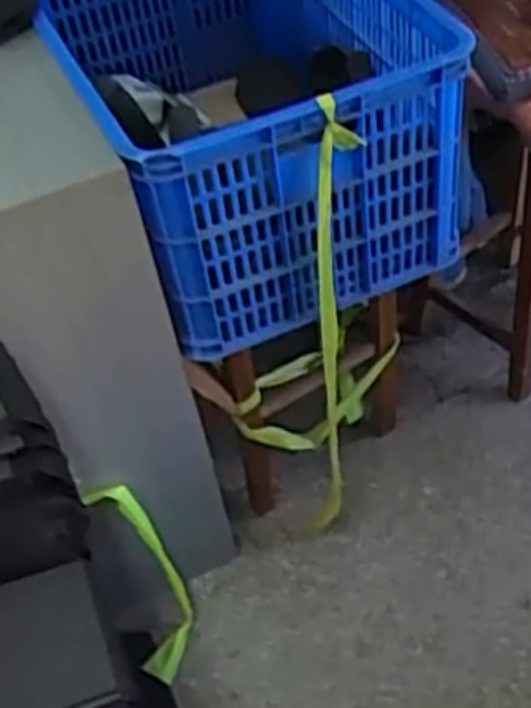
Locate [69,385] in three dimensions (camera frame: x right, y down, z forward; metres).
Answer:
(-0.224, 0.037, 1.139)

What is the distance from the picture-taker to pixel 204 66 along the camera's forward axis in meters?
1.58

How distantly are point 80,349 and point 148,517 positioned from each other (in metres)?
0.30

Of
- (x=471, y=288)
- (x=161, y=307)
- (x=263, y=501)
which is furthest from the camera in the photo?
(x=471, y=288)

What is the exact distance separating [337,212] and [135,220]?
240 millimetres

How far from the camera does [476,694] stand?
51.08 inches

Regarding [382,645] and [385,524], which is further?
[385,524]

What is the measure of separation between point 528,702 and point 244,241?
0.72 m

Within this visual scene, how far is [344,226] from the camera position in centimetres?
114.9

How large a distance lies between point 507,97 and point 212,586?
0.82m

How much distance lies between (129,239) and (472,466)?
2.485 ft

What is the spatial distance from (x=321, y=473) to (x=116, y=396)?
48.9 cm

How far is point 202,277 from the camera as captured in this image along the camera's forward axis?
43.93 inches

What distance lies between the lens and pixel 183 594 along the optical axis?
56.87 inches

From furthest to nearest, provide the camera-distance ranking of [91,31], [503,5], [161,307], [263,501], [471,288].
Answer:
[471,288]
[263,501]
[91,31]
[503,5]
[161,307]

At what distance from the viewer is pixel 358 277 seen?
3.981 ft

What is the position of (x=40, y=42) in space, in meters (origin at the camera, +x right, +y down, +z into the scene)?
(-0.262, -0.364, 1.190)

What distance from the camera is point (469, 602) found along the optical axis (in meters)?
1.39

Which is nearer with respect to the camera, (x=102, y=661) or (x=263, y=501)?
(x=102, y=661)

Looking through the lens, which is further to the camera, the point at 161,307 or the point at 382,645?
the point at 382,645

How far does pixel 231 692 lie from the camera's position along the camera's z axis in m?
1.35

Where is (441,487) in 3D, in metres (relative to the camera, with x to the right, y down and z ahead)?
(0.282, 0.214, 1.534)

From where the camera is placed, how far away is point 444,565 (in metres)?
1.43
